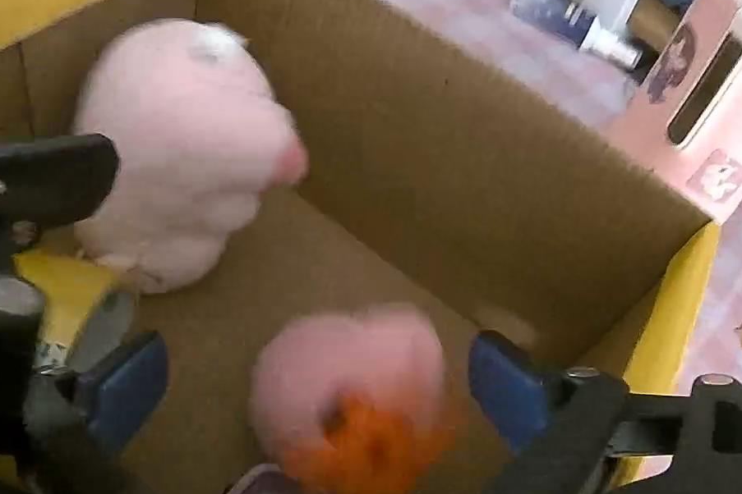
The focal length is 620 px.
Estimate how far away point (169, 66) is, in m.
0.199
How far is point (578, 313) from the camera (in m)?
0.225
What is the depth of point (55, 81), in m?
0.229
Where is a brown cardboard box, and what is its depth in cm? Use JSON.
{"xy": [453, 195], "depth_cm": 23.9}
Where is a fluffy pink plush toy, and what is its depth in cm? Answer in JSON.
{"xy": [202, 136], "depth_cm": 19.5}
